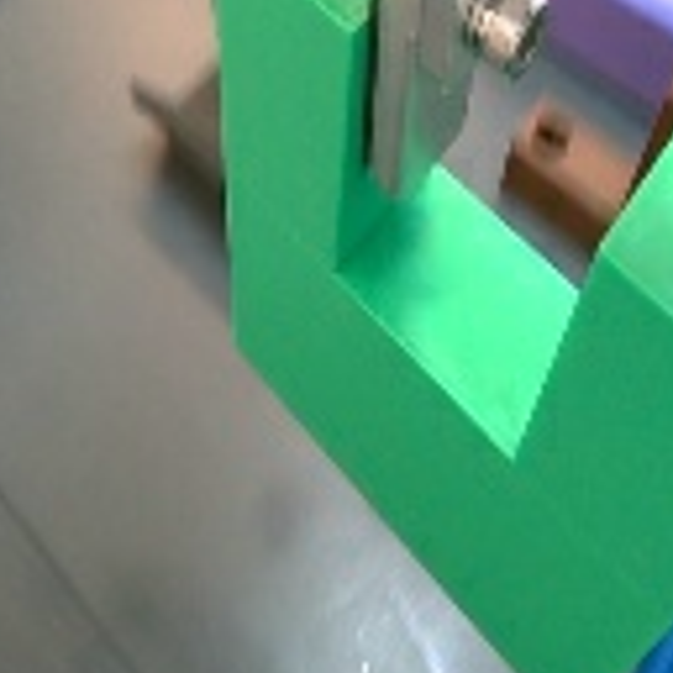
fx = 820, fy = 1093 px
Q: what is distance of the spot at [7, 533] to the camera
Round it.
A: 13 in.
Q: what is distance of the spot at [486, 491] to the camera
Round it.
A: 6 in.
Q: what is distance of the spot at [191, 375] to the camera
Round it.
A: 15 in.
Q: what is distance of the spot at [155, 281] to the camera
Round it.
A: 16 in.
